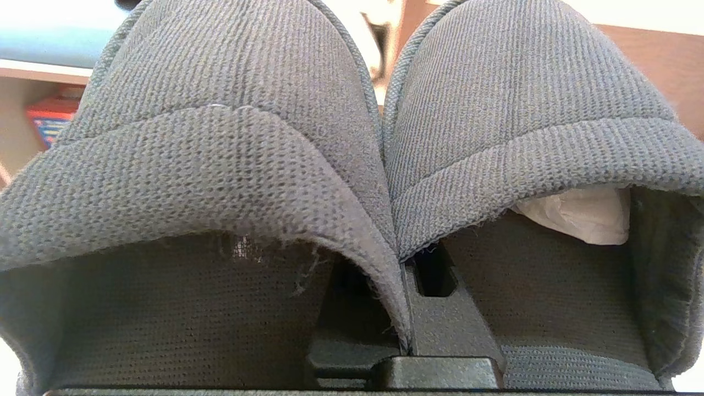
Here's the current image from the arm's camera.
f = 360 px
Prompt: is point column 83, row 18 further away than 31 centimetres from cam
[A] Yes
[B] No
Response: A

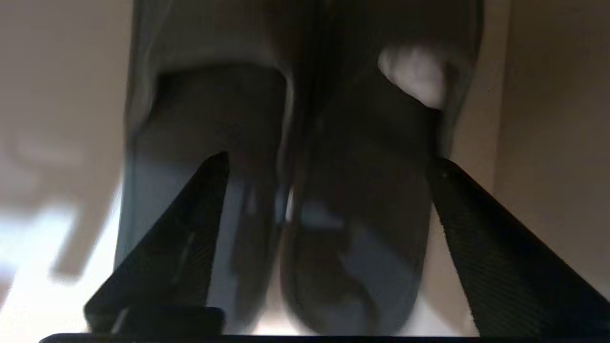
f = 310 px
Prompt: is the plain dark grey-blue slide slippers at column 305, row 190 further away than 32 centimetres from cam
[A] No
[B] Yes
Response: A

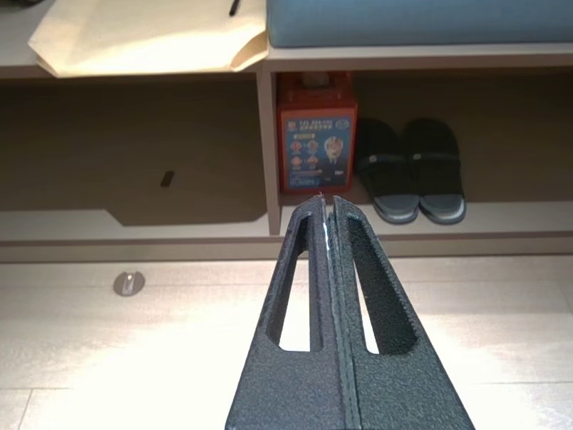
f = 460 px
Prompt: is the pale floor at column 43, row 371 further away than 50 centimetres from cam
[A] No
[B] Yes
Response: B

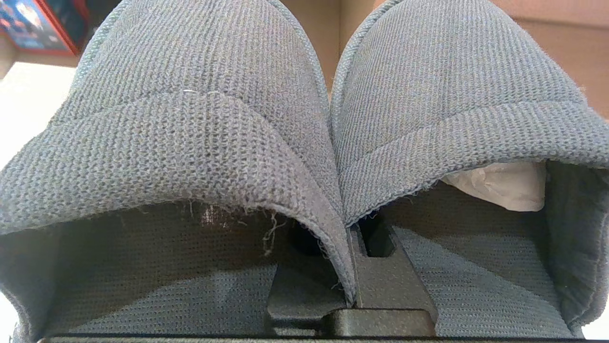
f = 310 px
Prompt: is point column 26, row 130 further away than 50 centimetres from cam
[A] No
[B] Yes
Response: B

